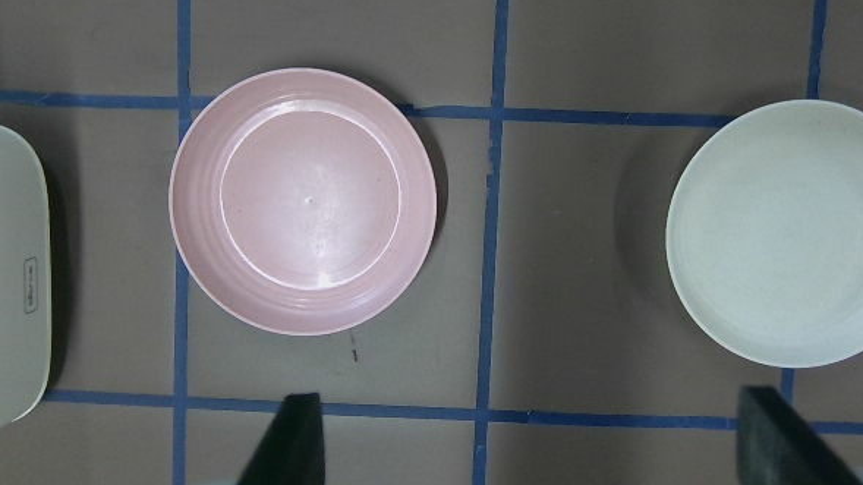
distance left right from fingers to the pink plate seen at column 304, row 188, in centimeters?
left: 15 cm
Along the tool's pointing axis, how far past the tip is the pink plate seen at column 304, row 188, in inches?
15 in
